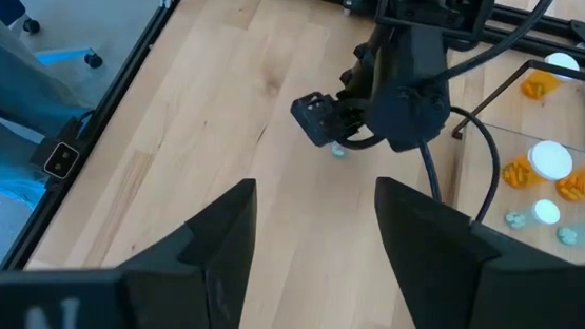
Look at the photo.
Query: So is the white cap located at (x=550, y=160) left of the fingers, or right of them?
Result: Right
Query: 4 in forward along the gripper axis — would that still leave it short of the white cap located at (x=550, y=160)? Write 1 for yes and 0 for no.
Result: 1
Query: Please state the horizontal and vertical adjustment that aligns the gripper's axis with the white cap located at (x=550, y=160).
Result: 11.5 in to the right, 4.2 in down
